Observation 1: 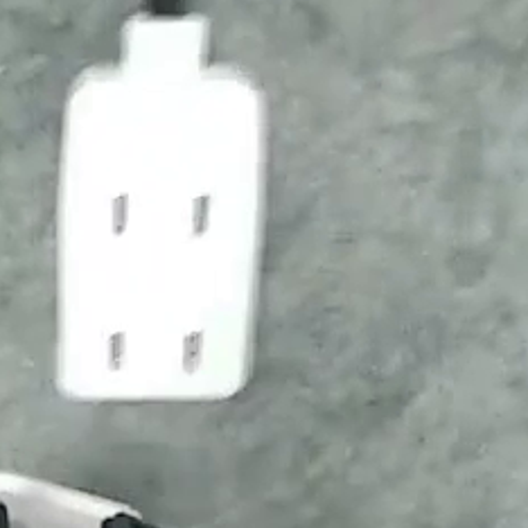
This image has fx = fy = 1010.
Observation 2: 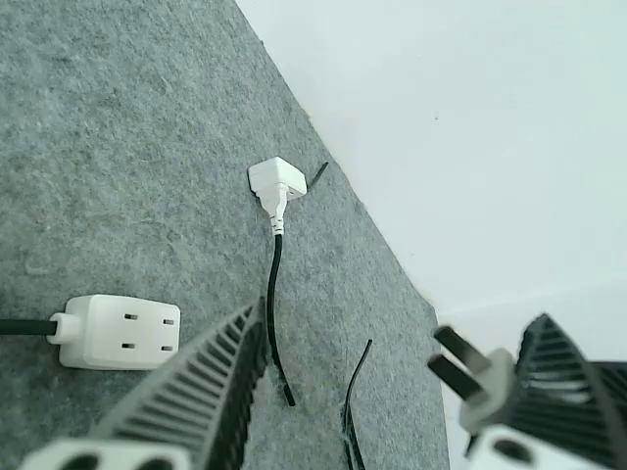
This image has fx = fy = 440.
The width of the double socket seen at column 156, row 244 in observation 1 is 3.0 centimetres.
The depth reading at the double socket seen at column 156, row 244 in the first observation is 15.1 centimetres.
